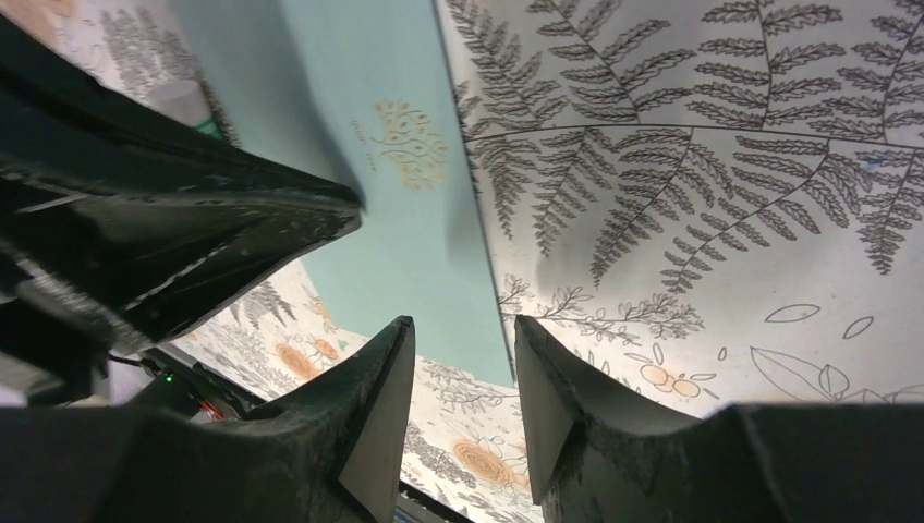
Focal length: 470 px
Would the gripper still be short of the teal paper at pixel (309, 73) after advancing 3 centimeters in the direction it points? yes
